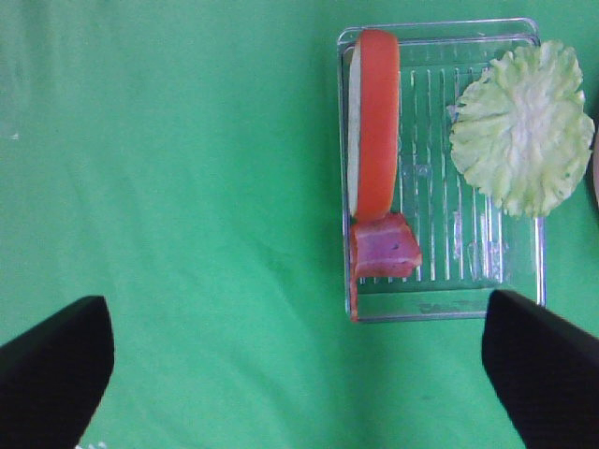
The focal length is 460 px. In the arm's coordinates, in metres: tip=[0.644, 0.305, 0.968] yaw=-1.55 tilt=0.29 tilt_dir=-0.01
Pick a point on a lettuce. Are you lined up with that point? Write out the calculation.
Lettuce: pixel (520, 136)
Spot straight below the gripper: (288, 221)
Error right in the image ≈ 0.160 m
Error up in the image ≈ 0.066 m
Image right, in the arm's axes = (cos(yaw), sin(yaw)) = (cos(-1.55), sin(-1.55)) = (0.021, -1.000)
Image up, in the arm's axes = (-sin(yaw), cos(yaw)) = (1.000, 0.021)
Move = error right * image right + error up * image up = 0.160 * (0.021, -1.000) + 0.066 * (1.000, 0.021) = (0.069, -0.159) m
New position = tip + move = (0.644, 0.305) + (0.069, -0.159) = (0.713, 0.146) m
Distance to move = sqrt(0.069^2 + (-0.159)^2) = 0.173 m
Lined up (within 0.02 m)? 0.173 >= 0.02, so no
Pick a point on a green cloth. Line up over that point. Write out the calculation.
Green cloth: pixel (169, 170)
Spot straight below the gripper: (288, 221)
Error right in the image ≈ -0.092 m
Error up in the image ≈ 0.038 m
Image right, in the arm's axes = (cos(yaw), sin(yaw)) = (cos(-1.55), sin(-1.55)) = (0.021, -1.000)
Image up, in the arm's axes = (-sin(yaw), cos(yaw)) = (1.000, 0.021)
Move = error right * image right + error up * image up = -0.092 * (0.021, -1.000) + 0.038 * (1.000, 0.021) = (0.036, 0.093) m
New position = tip + move = (0.644, 0.305) + (0.036, 0.093) = (0.680, 0.398) m
Distance to move = sqrt(0.036^2 + 0.093^2) = 0.100 m
Lined up to begin with (within 0.02 m)? 0.100 >= 0.02, so no
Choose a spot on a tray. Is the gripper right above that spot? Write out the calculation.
Tray: pixel (479, 250)
Spot straight below the gripper: (288, 221)
Error right in the image ≈ 0.148 m
Error up in the image ≈ -0.021 m
Image right, in the arm's axes = (cos(yaw), sin(yaw)) = (cos(-1.55), sin(-1.55)) = (0.021, -1.000)
Image up, in the arm's axes = (-sin(yaw), cos(yaw)) = (1.000, 0.021)
Move = error right * image right + error up * image up = 0.148 * (0.021, -1.000) + (-0.021) * (1.000, 0.021) = (-0.018, -0.148) m
New position = tip + move = (0.644, 0.305) + (-0.018, -0.148) = (0.626, 0.157) m
Distance to move = sqrt((-0.018)^2 + (-0.148)^2) = 0.149 m
Lined up (within 0.02 m)? 0.149 >= 0.02, so no
